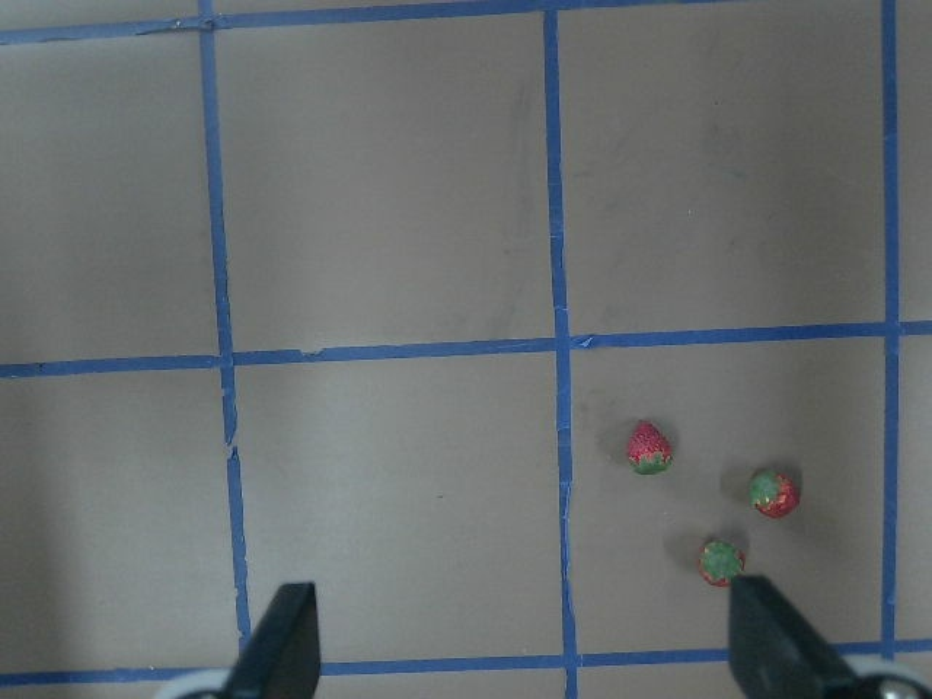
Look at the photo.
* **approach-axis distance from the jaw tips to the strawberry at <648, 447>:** 304 millimetres
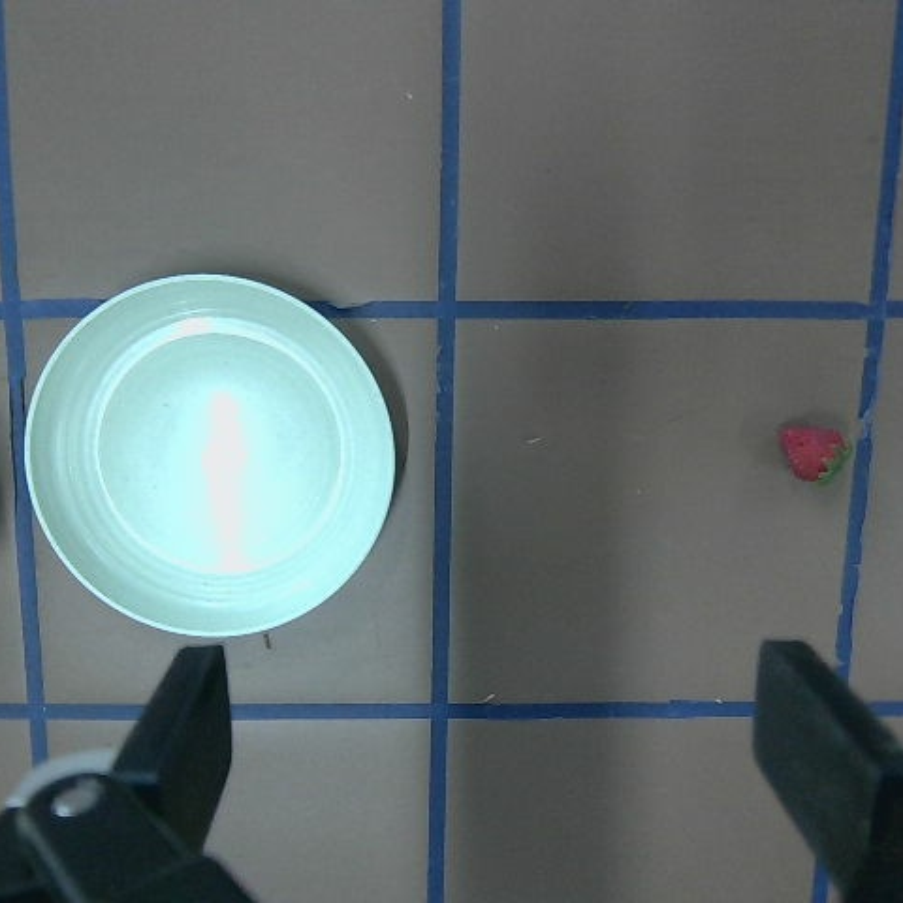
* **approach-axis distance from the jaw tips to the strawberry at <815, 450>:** 321 millimetres
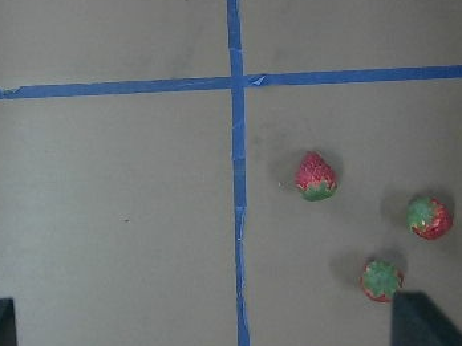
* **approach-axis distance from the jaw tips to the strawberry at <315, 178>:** 306 millimetres
